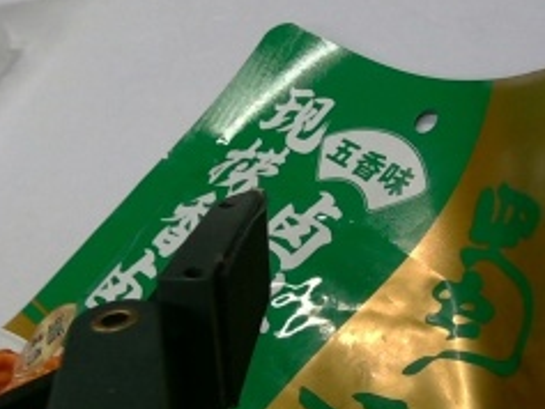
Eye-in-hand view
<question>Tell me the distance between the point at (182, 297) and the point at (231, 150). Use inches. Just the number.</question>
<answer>4.1</answer>
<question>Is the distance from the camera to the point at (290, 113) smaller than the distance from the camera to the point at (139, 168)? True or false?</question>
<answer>true</answer>
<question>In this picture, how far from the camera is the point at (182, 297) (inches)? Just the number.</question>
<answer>2.9</answer>
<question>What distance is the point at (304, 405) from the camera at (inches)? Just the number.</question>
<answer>3.6</answer>
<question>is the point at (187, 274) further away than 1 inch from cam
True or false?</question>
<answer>true</answer>
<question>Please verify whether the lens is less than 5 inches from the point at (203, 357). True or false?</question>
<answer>true</answer>
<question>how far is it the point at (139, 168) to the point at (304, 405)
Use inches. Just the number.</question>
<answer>5.6</answer>
